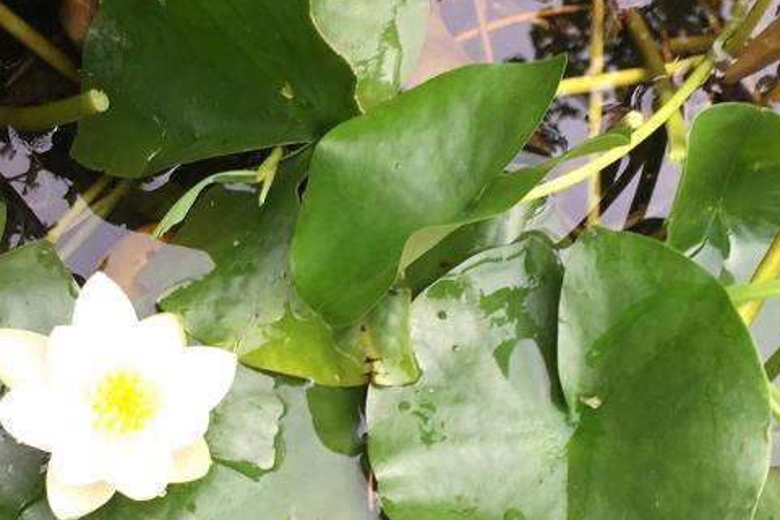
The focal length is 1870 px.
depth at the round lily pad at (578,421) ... 78.3 cm.
